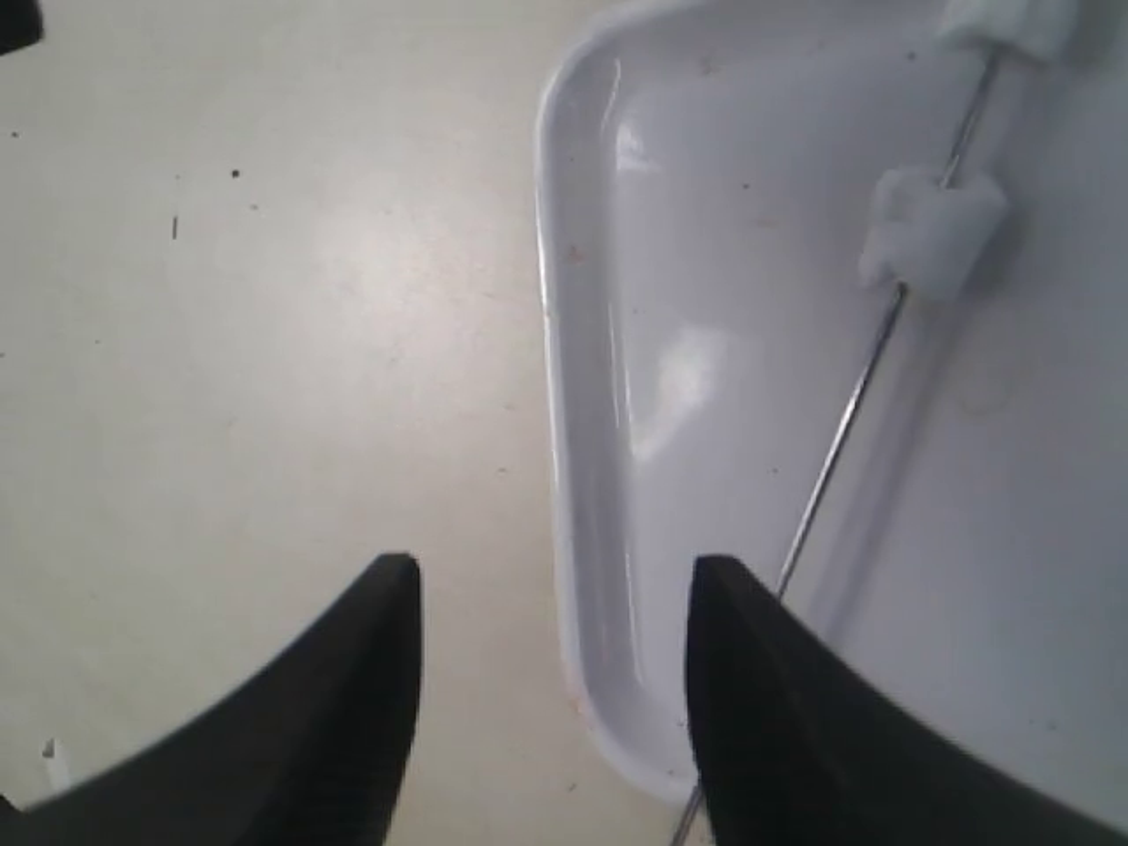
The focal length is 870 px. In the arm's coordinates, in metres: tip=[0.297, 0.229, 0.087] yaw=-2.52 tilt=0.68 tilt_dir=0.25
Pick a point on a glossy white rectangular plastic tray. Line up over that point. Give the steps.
Glossy white rectangular plastic tray: pixel (718, 136)
Where the gripper would land: (806, 491)
Gap right in the picture ≈ -0.028 m
Gap up in the picture ≈ 0.081 m
Picture right, in the arm's axes = (cos(yaw), sin(yaw)) = (cos(-2.52), sin(-2.52)) = (-0.813, -0.582)
Picture up, in the arm's axes = (-sin(yaw), cos(yaw)) = (0.582, -0.813)
Move = gap right × picture right + gap up × picture up = -0.028 × (-0.813, -0.582) + 0.081 × (0.582, -0.813) = (0.070, -0.050) m
Target = tip + move = (0.297, 0.229) + (0.070, -0.050) = (0.367, 0.179) m
Distance to move = √(0.070² + (-0.050)²) = 0.086 m
Lined up to begin with (within 0.02 m)? 0.086 ≥ 0.02, so no
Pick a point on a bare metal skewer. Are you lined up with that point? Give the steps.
Bare metal skewer: pixel (980, 97)
Where the gripper would land: (806, 491)
Gap right in the picture ≈ 0.028 m
Gap up in the picture ≈ 0.083 m
Picture right, in the arm's axes = (cos(yaw), sin(yaw)) = (cos(-2.52), sin(-2.52)) = (-0.813, -0.582)
Picture up, in the arm's axes = (-sin(yaw), cos(yaw)) = (0.582, -0.813)
Move = gap right × picture right + gap up × picture up = 0.028 × (-0.813, -0.582) + 0.083 × (0.582, -0.813) = (0.026, -0.084) m
Target = tip + move = (0.297, 0.229) + (0.026, -0.084) = (0.323, 0.145) m
Distance to move = √(0.026² + (-0.084)²) = 0.088 m
Lined up (within 0.02 m)? 0.088 ≥ 0.02, so no
